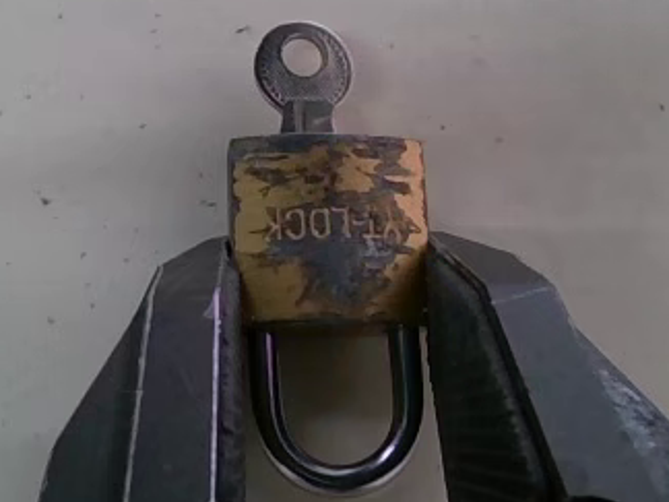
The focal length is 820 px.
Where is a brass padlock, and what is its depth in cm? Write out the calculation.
Position in the image: (329, 207)
Edges: (328, 32), (328, 492)
Apparent size = 492 - 32 = 460 px
Physical size: about 5.6 cm
Depth = focal length * physical size / apparent size = 820 * 5.6 / 460 = 10.0 cm
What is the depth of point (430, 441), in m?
0.104
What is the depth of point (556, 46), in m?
0.119
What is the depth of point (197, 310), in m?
0.076
